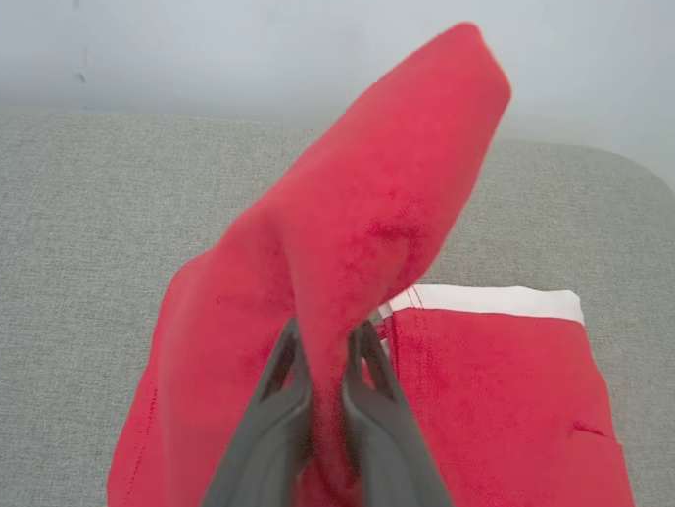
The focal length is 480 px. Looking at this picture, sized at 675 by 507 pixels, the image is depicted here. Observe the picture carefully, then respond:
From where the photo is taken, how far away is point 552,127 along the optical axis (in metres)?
0.552

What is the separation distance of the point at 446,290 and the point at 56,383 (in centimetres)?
21.1

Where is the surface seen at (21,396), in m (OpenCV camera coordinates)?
(-0.166, 0.075, 0.247)

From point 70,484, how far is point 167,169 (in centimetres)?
20.6

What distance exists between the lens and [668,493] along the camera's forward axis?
264 mm

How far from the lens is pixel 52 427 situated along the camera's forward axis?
9.50 inches

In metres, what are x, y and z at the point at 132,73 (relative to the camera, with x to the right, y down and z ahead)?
(-0.209, -0.184, 0.500)

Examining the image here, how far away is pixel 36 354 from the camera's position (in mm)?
259

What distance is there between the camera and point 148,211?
12.53 inches

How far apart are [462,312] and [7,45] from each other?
508mm

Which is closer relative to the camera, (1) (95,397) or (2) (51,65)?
(1) (95,397)

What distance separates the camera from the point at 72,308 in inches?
10.83

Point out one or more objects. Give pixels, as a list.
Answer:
- white band (482,301)
- red folded garment (364,190)

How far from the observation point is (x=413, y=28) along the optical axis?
45.3 cm

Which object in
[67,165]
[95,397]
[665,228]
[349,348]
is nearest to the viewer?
[349,348]

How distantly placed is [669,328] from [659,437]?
0.081 m

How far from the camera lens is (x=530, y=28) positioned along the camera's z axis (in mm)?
450

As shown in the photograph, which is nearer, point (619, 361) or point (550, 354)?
point (550, 354)
